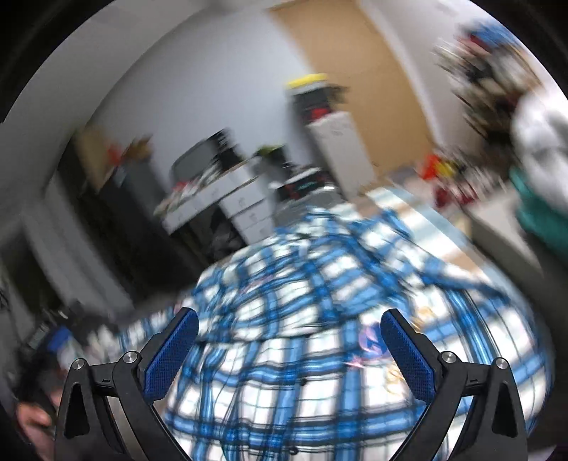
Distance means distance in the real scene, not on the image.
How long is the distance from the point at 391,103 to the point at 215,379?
2238 mm

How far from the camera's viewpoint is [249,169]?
5.206ft

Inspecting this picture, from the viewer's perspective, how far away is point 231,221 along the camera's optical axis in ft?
6.14

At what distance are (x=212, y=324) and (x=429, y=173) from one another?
5.659 ft

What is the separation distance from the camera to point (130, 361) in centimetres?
6.1

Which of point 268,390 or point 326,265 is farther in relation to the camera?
point 326,265

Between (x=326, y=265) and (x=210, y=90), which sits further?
(x=210, y=90)

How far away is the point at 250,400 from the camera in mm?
239

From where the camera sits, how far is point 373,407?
17.5 centimetres

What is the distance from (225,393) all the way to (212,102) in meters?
2.12

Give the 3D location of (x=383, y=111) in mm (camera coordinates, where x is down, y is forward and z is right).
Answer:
(-1232, 1608, 826)

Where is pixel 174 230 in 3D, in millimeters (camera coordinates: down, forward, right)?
(-145, 1807, -1082)

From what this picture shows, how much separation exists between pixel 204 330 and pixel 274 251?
0.26 meters

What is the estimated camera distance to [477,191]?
84.5 centimetres

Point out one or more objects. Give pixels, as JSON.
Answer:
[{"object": "teal garment", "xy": [545, 223]}]

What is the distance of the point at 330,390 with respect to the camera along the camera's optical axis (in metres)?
0.22

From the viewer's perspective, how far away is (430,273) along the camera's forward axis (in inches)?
10.79

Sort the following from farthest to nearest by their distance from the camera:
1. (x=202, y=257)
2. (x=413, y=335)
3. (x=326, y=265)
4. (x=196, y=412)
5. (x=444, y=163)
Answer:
(x=202, y=257) > (x=444, y=163) > (x=326, y=265) > (x=196, y=412) > (x=413, y=335)
